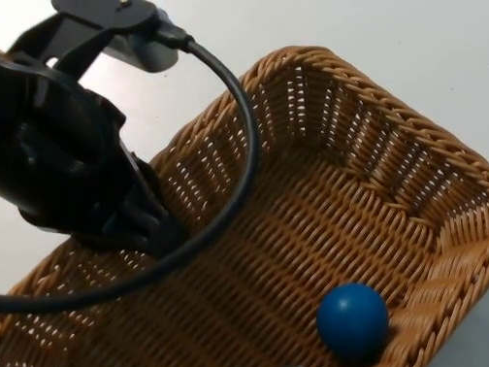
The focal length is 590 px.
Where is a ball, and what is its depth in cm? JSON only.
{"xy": [352, 323], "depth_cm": 33.9}
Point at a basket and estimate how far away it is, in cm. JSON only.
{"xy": [479, 208], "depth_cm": 36.2}
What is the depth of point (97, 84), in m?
0.452
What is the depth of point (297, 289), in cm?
38.4
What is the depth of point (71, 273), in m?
0.345
